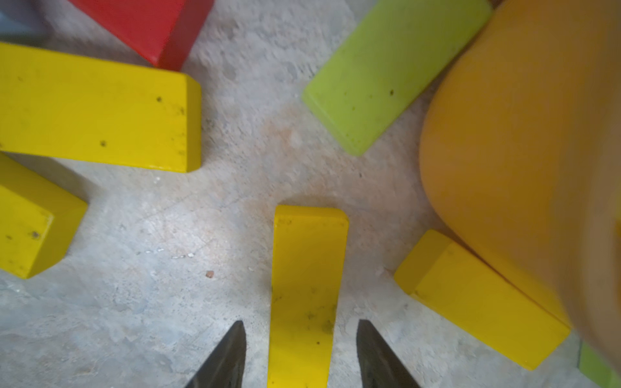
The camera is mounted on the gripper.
To grasp the yellow block near (x=480, y=302), the jaws have to slide right.
The approach-axis offset between the TCP and the yellow block near (x=480, y=302) is 0.4in.
Aligning the fingers with the yellow block near (x=480, y=302), as seen in the wrist camera, takes a vertical move of 0.2in up.
